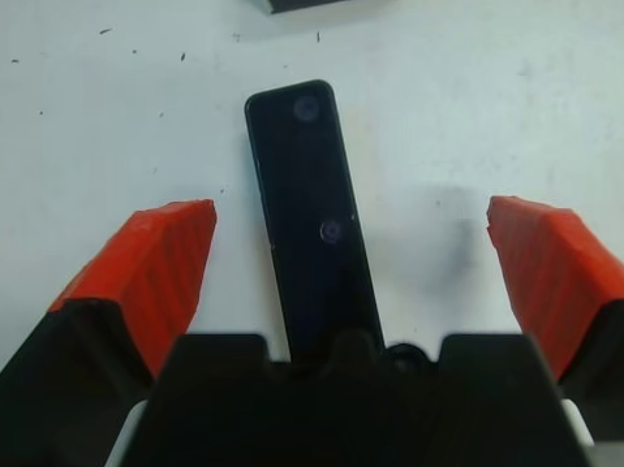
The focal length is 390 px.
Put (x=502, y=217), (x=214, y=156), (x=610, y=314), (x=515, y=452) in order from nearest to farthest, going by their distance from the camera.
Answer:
(x=515, y=452) → (x=610, y=314) → (x=502, y=217) → (x=214, y=156)

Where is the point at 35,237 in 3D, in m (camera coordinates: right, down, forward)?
(-0.093, 0.001, 0.141)

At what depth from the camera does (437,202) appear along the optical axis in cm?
12.4

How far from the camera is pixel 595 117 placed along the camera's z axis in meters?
0.118

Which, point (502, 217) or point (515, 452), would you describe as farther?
point (502, 217)

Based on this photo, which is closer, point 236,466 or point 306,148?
point 236,466

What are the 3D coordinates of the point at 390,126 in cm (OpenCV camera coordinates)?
(2.6, -3.5, 12.7)

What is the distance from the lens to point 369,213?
127mm

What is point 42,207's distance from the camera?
0.462 ft

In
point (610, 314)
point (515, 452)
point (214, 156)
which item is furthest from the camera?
point (214, 156)

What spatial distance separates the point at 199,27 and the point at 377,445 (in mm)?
140

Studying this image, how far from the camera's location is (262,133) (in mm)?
121

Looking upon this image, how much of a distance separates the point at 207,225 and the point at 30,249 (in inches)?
2.69

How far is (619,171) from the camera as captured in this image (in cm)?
11.7

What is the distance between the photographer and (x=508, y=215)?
10.4cm

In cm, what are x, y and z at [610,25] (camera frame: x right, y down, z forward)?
(9.7, -6.8, 11.9)

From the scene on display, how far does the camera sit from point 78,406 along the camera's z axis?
0.232 feet

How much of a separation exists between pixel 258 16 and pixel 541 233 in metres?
0.113

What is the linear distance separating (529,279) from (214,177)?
0.331 ft

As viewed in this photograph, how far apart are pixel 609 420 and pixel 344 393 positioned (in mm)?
57

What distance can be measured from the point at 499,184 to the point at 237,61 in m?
0.096

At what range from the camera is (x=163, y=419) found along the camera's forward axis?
0.050 m

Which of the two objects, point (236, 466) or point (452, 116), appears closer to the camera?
point (236, 466)
